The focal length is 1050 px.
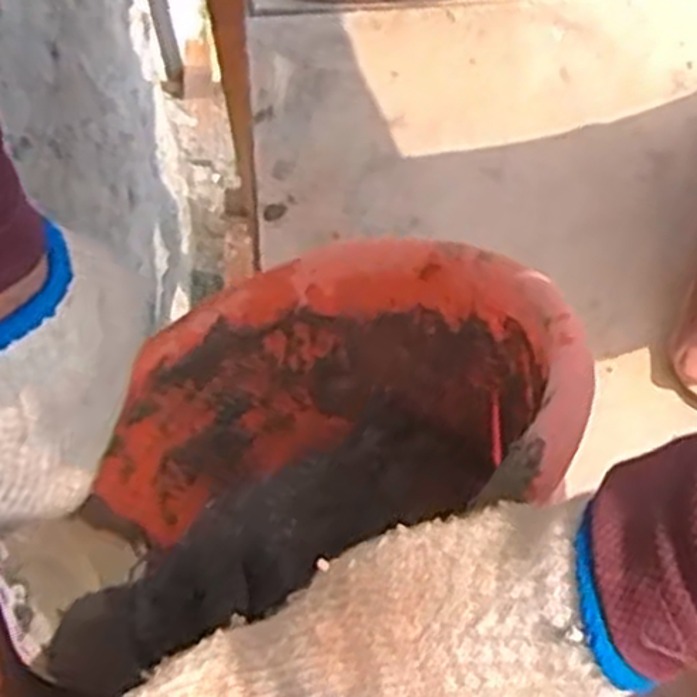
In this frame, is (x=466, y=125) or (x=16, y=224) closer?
(x=16, y=224)

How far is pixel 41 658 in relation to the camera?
1.264 feet

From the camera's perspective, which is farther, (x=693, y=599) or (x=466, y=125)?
(x=466, y=125)

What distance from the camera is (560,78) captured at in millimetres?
661

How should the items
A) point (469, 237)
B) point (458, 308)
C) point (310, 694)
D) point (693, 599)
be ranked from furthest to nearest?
point (469, 237), point (458, 308), point (310, 694), point (693, 599)

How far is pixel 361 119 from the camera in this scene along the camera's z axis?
654 mm

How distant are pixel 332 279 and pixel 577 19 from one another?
322 mm

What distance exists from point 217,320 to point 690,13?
411mm

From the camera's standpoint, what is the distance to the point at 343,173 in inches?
25.09

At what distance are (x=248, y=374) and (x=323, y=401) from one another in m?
0.037

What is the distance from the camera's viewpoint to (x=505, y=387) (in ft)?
1.470

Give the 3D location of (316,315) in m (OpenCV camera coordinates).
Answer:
(-0.014, -0.015, 0.473)

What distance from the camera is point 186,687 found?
0.935 feet

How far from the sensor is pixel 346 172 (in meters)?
0.638

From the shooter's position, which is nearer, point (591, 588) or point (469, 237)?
point (591, 588)

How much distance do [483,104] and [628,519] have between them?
0.447 m

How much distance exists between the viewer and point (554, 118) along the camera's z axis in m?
0.651

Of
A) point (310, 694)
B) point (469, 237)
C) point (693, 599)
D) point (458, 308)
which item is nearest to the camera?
point (693, 599)

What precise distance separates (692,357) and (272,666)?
36.0cm

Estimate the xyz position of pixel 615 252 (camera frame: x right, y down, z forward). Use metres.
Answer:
(0.159, -0.057, 0.610)

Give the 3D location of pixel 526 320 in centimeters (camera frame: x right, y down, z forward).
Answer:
(7.1, -1.1, 41.4)

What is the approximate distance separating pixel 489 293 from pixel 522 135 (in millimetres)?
251

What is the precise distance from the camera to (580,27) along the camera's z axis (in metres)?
0.672
